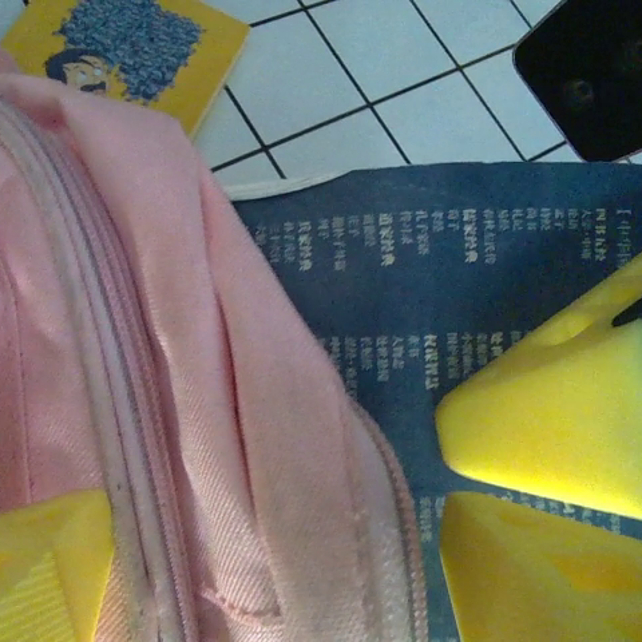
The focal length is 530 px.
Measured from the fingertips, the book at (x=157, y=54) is 14.5 inches away.
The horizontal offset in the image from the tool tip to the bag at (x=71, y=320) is 1.5 inches left.
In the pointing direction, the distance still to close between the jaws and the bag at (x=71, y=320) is 0.8 inches.
